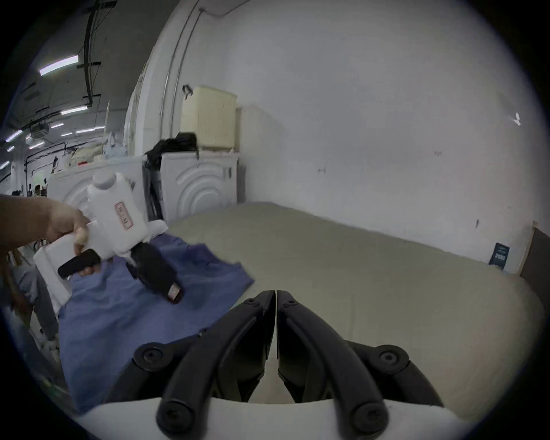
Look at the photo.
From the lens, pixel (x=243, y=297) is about 29.9 cm away.
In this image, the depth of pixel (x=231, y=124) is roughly 107.3 cm.
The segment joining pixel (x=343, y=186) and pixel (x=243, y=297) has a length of 77.7 cm.
